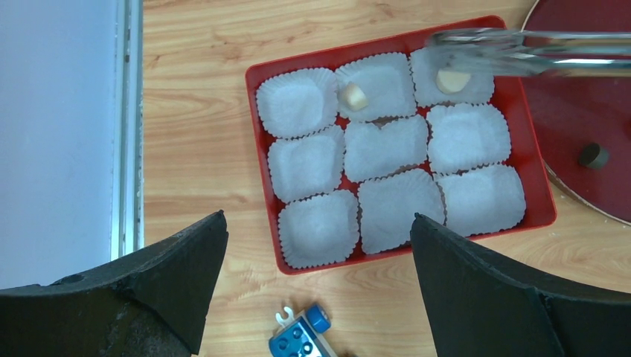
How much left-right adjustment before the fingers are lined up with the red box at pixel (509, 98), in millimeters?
Right by 184 mm.
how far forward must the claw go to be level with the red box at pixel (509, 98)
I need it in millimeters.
178 mm.
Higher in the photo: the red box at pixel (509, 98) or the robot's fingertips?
The red box at pixel (509, 98).
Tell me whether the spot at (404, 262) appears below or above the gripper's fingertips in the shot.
Below.
